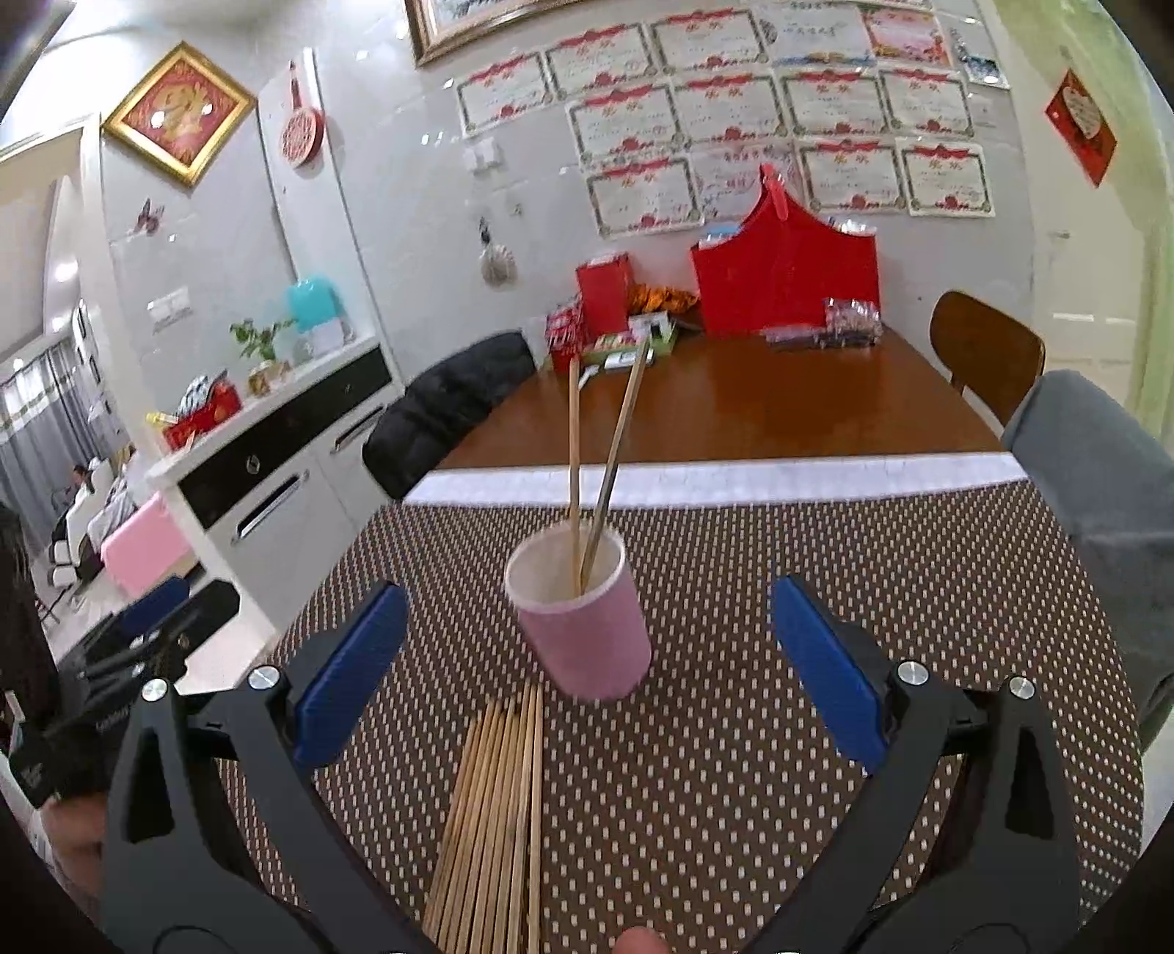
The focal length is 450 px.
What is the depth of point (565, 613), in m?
0.245
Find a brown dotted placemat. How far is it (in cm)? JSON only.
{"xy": [690, 803], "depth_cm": 20.7}
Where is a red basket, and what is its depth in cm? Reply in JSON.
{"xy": [772, 276], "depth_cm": 82.2}
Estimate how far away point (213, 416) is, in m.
0.880
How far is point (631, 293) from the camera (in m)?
1.060
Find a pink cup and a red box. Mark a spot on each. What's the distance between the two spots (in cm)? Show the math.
Pink cup: at (588, 641), depth ≈ 26.0 cm
Red box: at (605, 282), depth ≈ 100.4 cm
Difference in the image plane ≈ 51.3 cm
Depth difference = 100.4 − 26.0 = 74.4 cm
Distance = √(difference in the image plane² + depth difference²) = √(51.3² + 74.4²) = 90.4 cm
